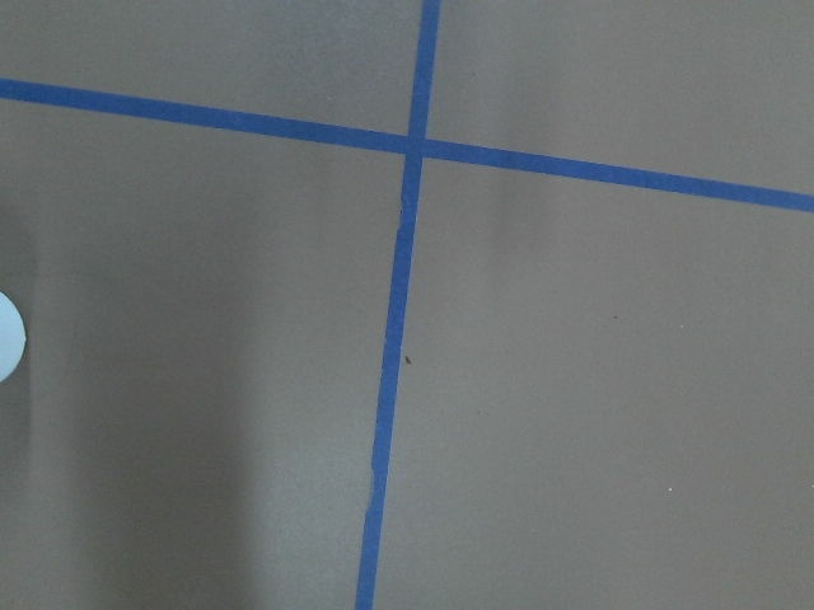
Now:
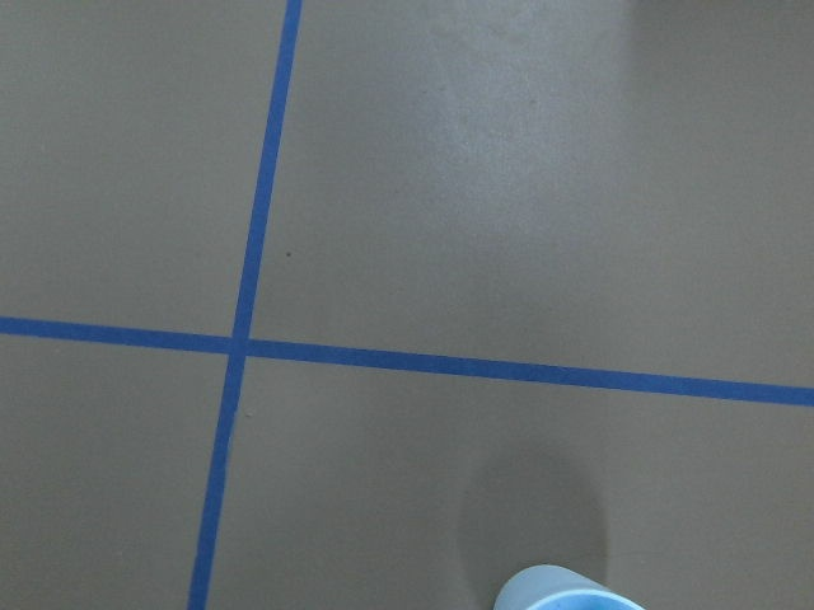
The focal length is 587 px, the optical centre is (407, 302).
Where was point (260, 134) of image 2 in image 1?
out of view
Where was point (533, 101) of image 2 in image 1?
out of view
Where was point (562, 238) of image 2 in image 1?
out of view
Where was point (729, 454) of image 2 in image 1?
[189, 185]
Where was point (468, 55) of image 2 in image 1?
out of view
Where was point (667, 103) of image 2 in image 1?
out of view
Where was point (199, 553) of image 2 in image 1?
out of view
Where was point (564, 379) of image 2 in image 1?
[19, 98]
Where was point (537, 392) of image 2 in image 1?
out of view
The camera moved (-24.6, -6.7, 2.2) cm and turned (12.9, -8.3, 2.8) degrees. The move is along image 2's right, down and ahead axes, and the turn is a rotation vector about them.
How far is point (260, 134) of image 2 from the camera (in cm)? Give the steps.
Same point in image 1: out of view, so can't triangulate
Depth by eye ≈ 35.7 cm
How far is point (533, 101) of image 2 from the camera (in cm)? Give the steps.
Same point in image 1: out of view, so can't triangulate
Depth by eye ≈ 35.5 cm
